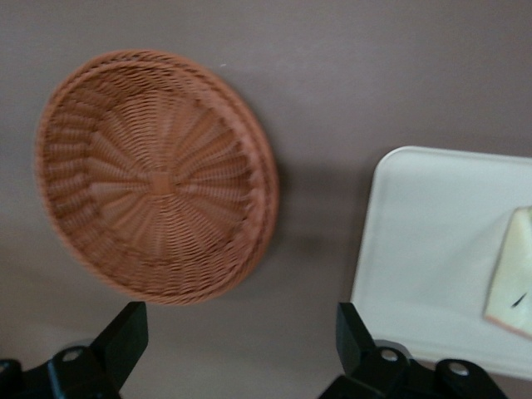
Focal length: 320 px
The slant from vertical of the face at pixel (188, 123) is 89°.
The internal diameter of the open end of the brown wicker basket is 26.9 cm.
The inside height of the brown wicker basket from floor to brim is 4.7 cm.
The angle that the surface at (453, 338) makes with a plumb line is 90°.
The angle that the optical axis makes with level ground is 72°.
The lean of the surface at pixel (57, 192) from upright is 31°.
